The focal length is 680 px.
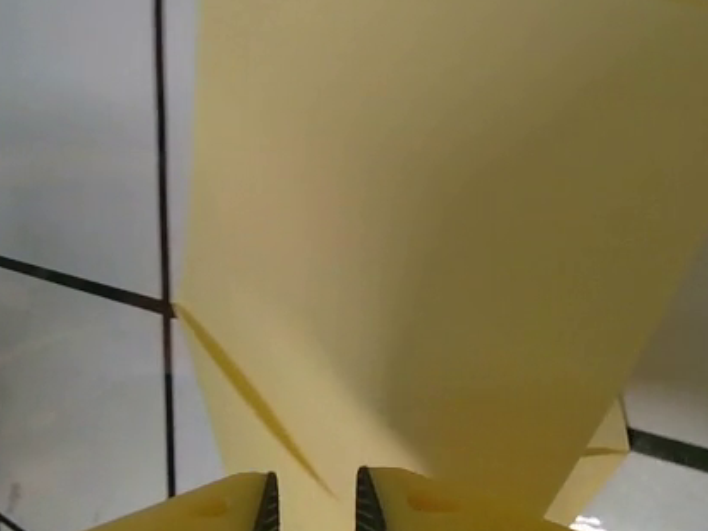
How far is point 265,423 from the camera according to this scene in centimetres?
14.9

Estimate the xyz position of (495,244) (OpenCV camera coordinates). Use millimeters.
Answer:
(21, -3, 103)

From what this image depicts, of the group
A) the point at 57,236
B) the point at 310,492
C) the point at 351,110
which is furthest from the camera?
the point at 57,236

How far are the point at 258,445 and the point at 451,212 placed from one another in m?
0.076

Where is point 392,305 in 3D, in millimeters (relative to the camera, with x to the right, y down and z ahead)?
(6, 7, 119)

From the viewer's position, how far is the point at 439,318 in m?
0.113

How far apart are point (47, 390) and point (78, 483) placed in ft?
0.101

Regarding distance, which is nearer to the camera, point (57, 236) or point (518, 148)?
point (518, 148)

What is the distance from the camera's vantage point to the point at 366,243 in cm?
11.9

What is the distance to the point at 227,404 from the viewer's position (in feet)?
0.516

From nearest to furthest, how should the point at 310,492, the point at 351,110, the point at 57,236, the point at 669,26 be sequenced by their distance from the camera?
the point at 669,26 → the point at 351,110 → the point at 310,492 → the point at 57,236

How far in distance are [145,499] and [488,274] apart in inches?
5.26

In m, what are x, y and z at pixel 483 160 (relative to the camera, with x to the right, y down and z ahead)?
(0.019, -0.015, 0.101)

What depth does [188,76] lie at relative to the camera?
15.3cm

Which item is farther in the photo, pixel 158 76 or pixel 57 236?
pixel 57 236

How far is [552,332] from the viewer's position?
105mm

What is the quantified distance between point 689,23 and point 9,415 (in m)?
0.229

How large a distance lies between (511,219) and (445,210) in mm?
11

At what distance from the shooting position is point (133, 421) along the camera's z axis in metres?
0.187

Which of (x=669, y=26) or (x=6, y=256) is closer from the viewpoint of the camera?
(x=669, y=26)

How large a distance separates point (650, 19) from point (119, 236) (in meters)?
0.134

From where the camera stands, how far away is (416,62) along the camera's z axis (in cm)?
11.0

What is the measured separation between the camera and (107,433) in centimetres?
19.5
